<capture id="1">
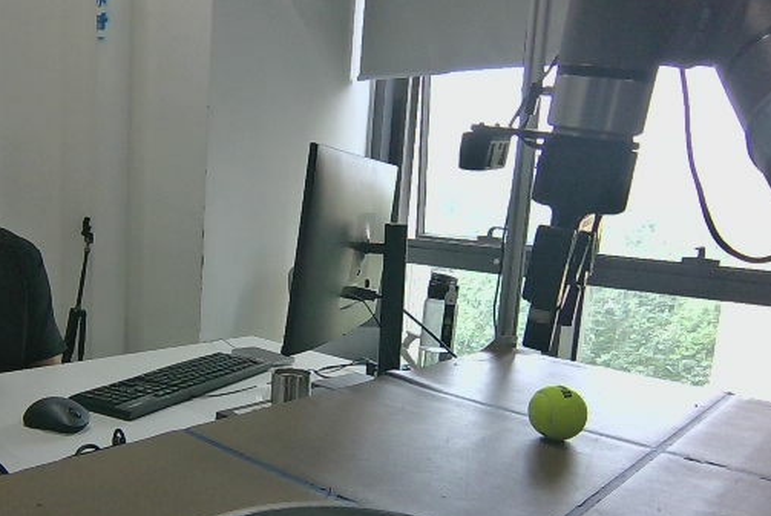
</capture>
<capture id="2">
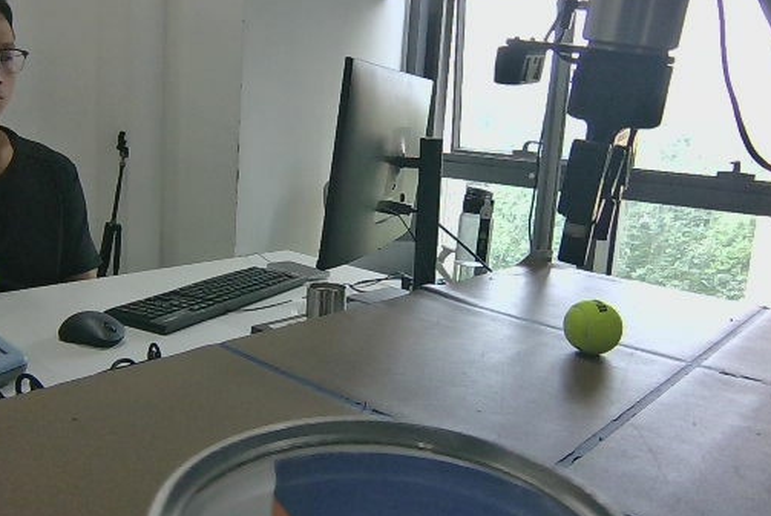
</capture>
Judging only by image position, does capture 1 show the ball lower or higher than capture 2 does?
lower
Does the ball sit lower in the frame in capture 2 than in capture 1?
no
